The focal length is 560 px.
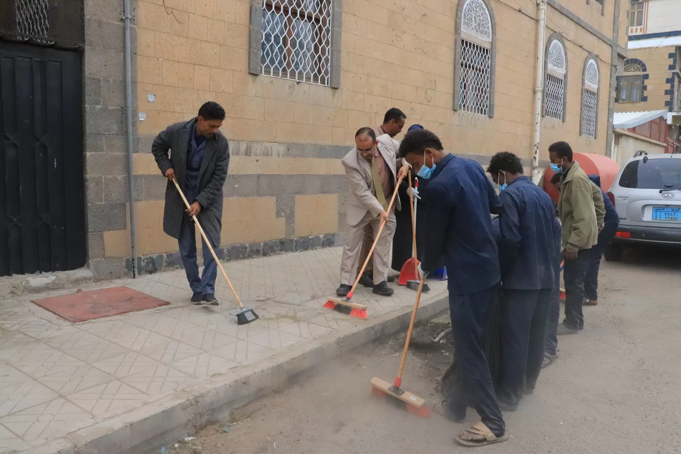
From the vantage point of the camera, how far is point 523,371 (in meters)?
3.46

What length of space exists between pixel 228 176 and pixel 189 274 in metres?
2.08

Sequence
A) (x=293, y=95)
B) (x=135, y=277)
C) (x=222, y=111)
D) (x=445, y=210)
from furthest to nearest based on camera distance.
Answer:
(x=293, y=95)
(x=135, y=277)
(x=222, y=111)
(x=445, y=210)

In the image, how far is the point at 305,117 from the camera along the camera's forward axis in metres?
7.74

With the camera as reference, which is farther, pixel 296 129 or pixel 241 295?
pixel 296 129

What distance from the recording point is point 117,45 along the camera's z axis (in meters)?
5.68

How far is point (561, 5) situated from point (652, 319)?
11447mm

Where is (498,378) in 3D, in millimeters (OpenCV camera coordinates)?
(989, 946, 3533)

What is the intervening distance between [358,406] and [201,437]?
0.99 metres

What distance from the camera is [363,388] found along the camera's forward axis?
12.8 feet

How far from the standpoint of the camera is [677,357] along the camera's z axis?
181 inches

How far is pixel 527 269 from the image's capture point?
3.34m

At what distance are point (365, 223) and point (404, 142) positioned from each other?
229 cm

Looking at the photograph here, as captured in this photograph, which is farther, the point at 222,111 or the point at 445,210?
the point at 222,111

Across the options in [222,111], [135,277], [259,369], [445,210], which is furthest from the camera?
[135,277]

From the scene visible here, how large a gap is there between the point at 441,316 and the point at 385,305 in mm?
718

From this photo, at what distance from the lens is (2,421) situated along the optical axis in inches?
113

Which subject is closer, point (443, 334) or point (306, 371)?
point (306, 371)

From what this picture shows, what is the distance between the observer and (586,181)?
4969 mm

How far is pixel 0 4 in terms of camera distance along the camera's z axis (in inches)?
248

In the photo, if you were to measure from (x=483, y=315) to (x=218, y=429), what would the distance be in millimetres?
1671

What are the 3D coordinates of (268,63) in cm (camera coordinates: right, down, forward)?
(-93, -212, 729)

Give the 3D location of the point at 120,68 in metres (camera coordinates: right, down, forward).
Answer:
(-2.23, -1.61, 5.71)
